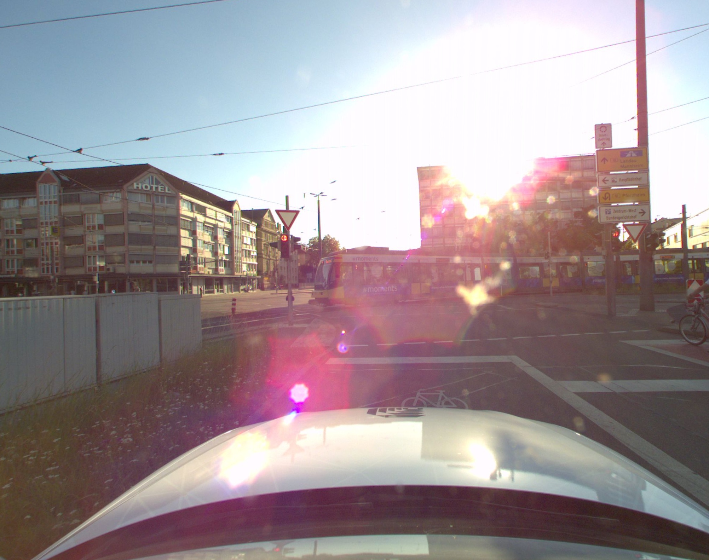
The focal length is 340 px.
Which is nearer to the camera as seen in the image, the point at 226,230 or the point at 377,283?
the point at 377,283

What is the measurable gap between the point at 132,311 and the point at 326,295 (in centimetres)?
1364

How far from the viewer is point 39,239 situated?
184 ft

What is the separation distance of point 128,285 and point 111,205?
38.3 ft

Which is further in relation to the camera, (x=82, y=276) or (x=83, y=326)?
(x=82, y=276)

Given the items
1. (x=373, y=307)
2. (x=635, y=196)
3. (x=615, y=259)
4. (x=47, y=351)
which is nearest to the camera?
(x=47, y=351)

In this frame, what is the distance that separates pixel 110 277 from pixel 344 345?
5615cm

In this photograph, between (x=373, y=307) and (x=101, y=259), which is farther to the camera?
(x=101, y=259)

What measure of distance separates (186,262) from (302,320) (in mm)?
47419

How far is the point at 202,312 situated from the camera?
5828 mm

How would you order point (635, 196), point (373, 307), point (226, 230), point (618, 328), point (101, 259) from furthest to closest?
point (226, 230) > point (101, 259) > point (373, 307) > point (635, 196) > point (618, 328)

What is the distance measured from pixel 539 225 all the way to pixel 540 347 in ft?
143

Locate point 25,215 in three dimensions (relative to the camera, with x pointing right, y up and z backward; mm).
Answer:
(-48279, 9491, -56641)

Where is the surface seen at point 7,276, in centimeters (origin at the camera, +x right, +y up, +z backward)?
(-5033, 64, -5638)

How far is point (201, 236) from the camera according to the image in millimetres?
63812

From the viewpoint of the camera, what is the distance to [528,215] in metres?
50.8

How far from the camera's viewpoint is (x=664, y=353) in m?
5.99

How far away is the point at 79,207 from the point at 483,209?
6029 cm

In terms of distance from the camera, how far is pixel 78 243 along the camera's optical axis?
55242mm

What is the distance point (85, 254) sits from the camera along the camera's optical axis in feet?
179

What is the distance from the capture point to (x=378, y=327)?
35.9 ft

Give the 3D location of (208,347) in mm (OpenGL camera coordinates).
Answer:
(-2193, -1018, -5573)

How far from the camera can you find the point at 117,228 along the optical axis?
5390 cm
